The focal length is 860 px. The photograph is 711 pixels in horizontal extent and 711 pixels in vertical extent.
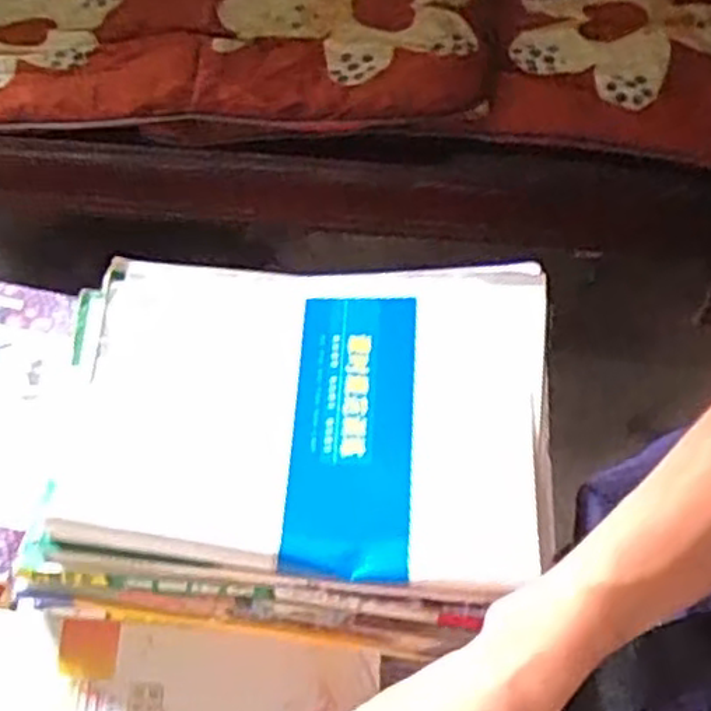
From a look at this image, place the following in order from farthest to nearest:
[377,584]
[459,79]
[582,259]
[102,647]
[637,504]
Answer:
[582,259]
[459,79]
[102,647]
[377,584]
[637,504]

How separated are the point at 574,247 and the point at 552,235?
0.047 meters

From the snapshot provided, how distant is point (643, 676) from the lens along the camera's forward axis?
1.401 ft

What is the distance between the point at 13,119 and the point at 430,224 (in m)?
0.635

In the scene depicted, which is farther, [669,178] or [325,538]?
[669,178]

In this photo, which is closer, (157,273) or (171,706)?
(171,706)

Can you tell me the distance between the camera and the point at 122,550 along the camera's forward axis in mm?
474

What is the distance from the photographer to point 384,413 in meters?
0.537

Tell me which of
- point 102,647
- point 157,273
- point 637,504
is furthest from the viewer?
point 157,273

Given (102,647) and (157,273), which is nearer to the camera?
(102,647)

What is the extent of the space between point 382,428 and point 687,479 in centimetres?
19.4

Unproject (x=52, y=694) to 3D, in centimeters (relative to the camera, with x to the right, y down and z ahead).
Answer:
(-18.7, 20.9, 51.0)

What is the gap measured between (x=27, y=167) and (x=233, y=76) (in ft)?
1.159

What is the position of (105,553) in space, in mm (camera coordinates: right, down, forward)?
(-141, 112, 475)

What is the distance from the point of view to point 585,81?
1.325 m

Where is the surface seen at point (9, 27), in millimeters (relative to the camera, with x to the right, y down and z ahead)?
(-534, -503, 1342)

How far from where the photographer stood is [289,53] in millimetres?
1275

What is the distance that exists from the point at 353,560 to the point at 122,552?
0.130 metres

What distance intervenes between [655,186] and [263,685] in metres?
1.041

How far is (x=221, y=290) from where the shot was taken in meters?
0.572

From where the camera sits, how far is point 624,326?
1515mm

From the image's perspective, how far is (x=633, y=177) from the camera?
1308 millimetres

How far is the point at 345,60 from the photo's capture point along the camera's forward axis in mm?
1282
